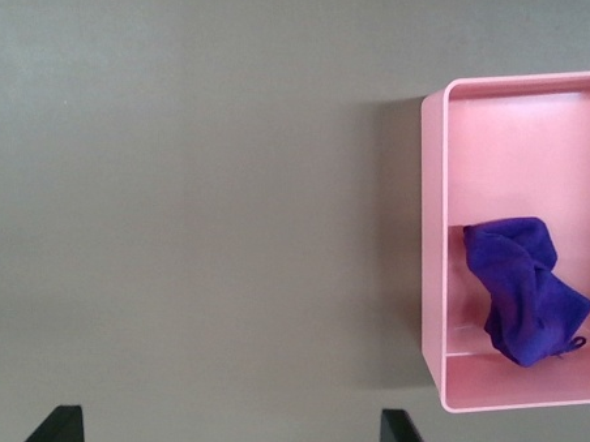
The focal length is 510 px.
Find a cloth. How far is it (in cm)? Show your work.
Position in the image: (524, 287)
Edge pixels: (512, 217), (549, 356)
Size in the image = √((549 − 512)² + (356 − 217)²) = 144 px
Physical size ≈ 15.1 cm
Distance = focal length × physical size ÷ size in the image = 510 × 15.1 ÷ 144 = 53.5 cm
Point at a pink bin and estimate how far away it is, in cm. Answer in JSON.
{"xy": [430, 248], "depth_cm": 52.4}
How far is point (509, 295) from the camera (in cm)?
53.9
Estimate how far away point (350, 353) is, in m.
0.597
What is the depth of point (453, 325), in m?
0.591
